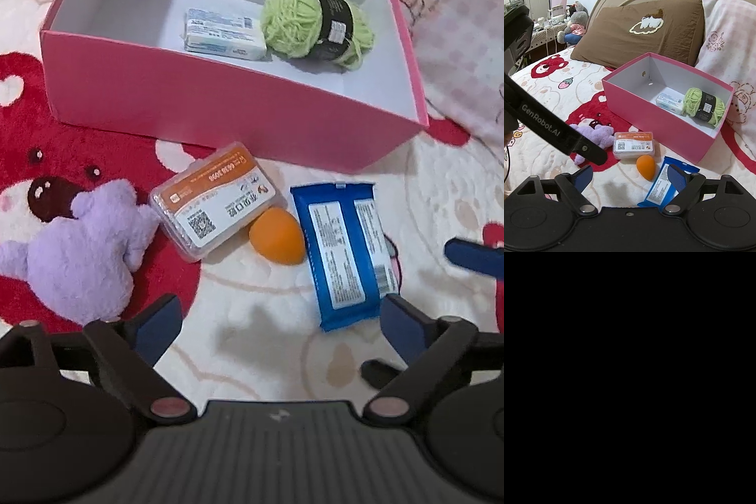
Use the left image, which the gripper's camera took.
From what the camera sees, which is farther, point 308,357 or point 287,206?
point 287,206

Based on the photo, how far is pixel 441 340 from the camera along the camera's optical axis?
0.270 feet

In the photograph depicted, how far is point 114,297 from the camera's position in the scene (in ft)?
0.74

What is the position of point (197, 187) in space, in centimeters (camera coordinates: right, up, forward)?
(-3.9, 4.5, 25.9)

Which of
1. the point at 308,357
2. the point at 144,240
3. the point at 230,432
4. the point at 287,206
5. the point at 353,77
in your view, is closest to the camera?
the point at 230,432

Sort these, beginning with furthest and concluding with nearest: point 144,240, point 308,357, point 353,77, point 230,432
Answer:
point 353,77, point 308,357, point 144,240, point 230,432

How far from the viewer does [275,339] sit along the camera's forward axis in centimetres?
28.3

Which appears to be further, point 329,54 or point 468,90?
point 468,90

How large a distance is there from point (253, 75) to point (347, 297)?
0.18 metres

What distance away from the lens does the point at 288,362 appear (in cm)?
28.1

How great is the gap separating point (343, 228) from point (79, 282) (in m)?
0.21

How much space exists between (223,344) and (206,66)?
190mm

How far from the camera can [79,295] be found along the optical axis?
212mm

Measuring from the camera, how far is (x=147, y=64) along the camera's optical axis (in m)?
0.19

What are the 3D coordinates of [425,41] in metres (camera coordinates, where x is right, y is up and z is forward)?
(0.202, 0.244, 0.352)

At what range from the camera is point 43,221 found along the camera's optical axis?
0.781ft

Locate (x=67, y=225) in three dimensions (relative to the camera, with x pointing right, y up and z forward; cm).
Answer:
(-11.7, 1.5, 21.6)

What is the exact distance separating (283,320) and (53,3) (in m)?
0.28

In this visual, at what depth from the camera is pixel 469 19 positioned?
1.044 feet

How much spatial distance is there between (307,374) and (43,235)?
0.22 metres

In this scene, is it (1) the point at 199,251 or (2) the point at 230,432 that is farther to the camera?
(1) the point at 199,251

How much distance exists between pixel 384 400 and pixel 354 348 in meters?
0.25

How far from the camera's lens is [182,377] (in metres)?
0.25
